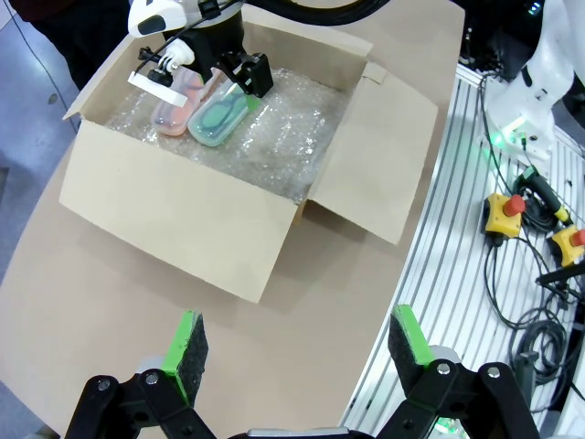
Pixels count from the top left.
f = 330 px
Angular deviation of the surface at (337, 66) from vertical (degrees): 3
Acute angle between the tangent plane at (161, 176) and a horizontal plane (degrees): 21
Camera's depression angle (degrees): 73
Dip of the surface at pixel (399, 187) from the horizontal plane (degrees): 10
